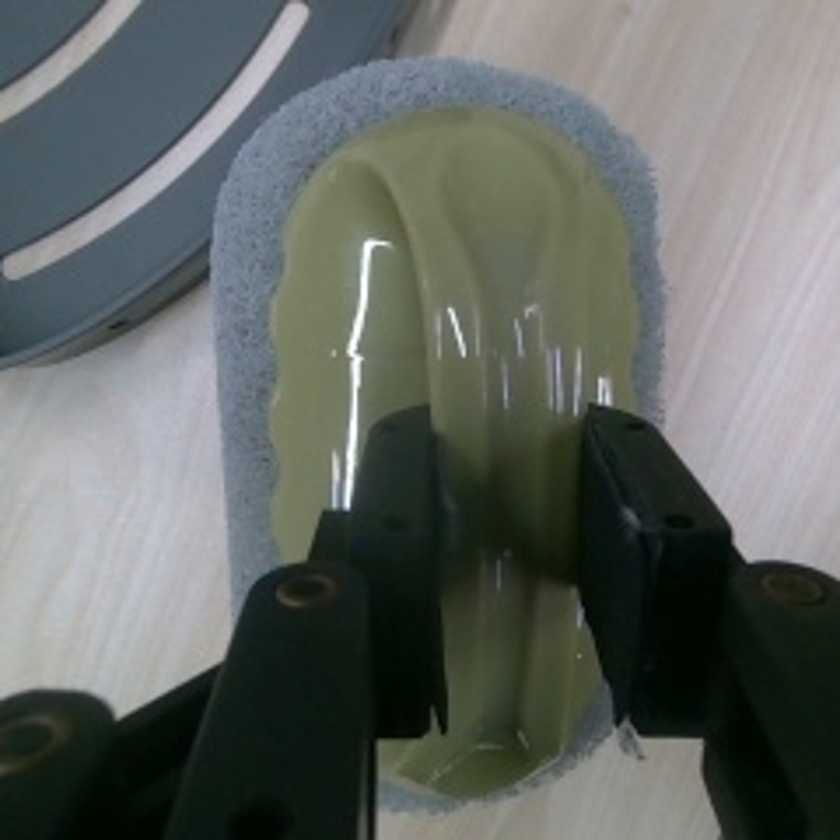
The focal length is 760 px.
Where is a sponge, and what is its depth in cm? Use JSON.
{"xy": [435, 169], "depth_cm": 10.4}
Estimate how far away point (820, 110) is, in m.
0.244
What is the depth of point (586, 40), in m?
0.232
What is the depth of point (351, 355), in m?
0.108
